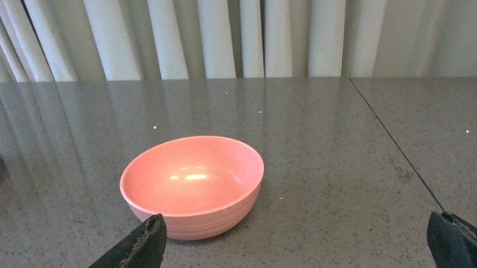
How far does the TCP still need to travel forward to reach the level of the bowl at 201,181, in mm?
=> That'd be 231 millimetres.
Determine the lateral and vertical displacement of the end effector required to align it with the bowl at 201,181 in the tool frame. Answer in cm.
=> It's 8 centimetres to the left and 15 centimetres down in the gripper's frame.
